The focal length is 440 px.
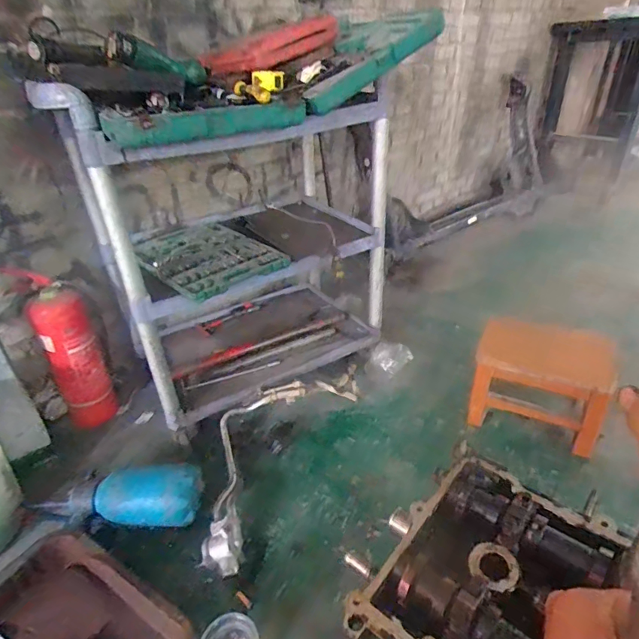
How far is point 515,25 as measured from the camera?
84.60 inches

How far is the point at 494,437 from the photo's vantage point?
1156 millimetres

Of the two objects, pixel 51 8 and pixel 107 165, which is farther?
pixel 51 8

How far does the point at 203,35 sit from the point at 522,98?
1.647 metres

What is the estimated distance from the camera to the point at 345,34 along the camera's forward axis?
1099mm

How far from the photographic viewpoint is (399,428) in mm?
1233

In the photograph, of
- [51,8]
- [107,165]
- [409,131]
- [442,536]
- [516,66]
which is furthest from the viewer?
[516,66]

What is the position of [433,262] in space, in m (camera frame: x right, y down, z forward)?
(0.496, -0.247, 1.930)

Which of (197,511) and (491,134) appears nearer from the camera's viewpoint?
(197,511)

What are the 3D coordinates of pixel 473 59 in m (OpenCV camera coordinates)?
(0.728, -1.233, 2.099)

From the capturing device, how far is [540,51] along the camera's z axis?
2291 mm

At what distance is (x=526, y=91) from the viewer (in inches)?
87.24

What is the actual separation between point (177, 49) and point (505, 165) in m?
1.729

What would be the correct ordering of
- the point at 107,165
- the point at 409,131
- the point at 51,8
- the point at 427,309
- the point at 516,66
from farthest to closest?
the point at 516,66, the point at 409,131, the point at 427,309, the point at 51,8, the point at 107,165

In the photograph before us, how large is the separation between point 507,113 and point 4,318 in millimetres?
2435

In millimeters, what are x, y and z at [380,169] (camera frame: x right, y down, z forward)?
(159, -390, 1154)

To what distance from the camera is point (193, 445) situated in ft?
3.637

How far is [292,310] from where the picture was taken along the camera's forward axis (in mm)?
1622

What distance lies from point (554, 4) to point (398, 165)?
3.923 feet

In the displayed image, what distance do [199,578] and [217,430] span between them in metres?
0.340

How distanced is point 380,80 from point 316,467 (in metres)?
0.934

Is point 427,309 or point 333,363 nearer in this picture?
point 333,363

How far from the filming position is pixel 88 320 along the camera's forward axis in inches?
44.84
